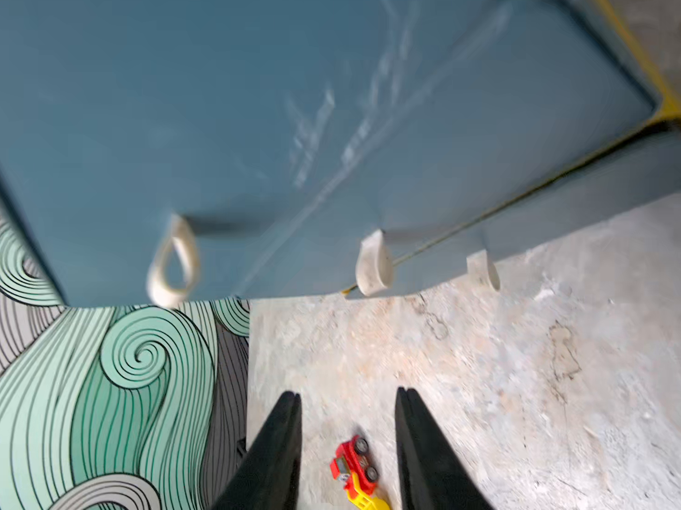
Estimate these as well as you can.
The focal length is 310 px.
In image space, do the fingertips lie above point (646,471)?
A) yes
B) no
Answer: A) yes
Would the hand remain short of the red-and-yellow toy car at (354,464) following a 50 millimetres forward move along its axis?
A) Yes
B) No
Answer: A) Yes
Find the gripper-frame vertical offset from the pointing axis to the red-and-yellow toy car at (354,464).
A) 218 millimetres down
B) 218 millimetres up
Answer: A) 218 millimetres down
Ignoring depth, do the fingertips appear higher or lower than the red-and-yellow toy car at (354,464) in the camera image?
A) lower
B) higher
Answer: B) higher
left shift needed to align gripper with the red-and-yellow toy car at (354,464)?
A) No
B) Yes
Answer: A) No
